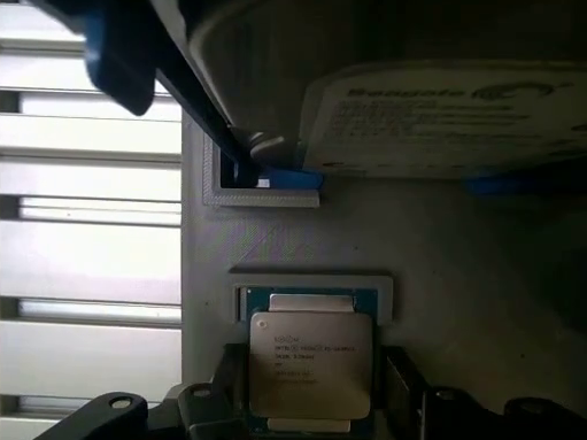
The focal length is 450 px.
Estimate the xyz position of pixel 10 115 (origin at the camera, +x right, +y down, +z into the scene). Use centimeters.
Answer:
(-10.7, -4.0, 16.7)

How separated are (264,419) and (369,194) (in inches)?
3.41

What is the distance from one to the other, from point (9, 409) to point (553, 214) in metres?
0.222

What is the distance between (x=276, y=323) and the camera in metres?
0.149

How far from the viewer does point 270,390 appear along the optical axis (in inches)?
5.79

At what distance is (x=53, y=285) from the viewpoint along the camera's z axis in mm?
170

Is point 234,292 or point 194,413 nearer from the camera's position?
point 194,413

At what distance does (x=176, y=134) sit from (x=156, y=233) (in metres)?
0.038

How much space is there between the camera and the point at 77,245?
0.169 meters

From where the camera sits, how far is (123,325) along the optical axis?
17.1 centimetres

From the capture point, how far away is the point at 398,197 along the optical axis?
16.4 cm

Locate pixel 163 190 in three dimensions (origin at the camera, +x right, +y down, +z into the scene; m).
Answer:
(-0.049, -0.011, 0.168)

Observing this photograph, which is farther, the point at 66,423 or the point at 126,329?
the point at 126,329

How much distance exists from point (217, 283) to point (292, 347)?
0.037m

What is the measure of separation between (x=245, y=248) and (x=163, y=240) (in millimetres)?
32

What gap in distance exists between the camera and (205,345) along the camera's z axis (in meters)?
0.166

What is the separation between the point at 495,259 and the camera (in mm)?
165

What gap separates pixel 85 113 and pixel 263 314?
101 mm

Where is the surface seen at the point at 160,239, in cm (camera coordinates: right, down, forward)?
(-5.0, 0.7, 16.9)

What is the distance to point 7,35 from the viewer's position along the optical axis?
0.539ft
